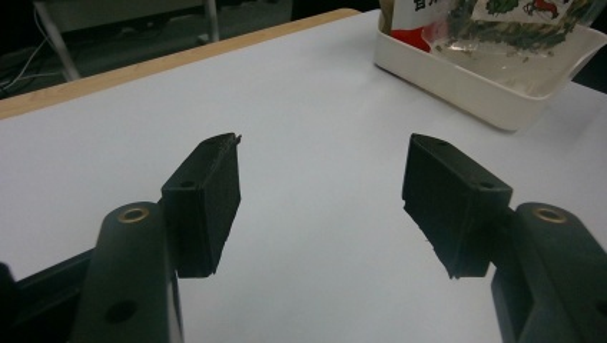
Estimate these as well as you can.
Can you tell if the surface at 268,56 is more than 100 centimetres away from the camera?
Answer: nope
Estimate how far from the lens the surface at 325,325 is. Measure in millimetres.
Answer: 196 millimetres
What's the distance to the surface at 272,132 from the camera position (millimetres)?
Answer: 326 millimetres
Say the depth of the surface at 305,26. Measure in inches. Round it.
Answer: 23 inches
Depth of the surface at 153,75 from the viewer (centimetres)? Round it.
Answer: 38 centimetres
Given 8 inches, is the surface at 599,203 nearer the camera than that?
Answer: nope
